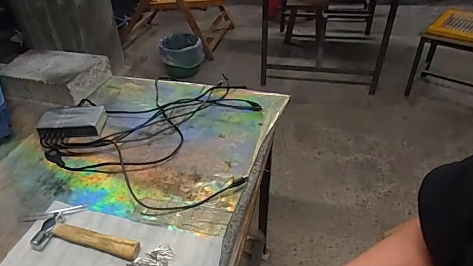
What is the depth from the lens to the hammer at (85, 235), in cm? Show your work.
Edge pixels: (34, 234), (140, 247)
Actual size across the view ~ 15.3 cm
Apparent size = sqrt((140 - 34)**2 + (247 - 234)**2) = 107 px
Focal length ~ 350 px
Depth = focal length * actual size / apparent size = 350 * 15.3 / 107 = 50.0 cm
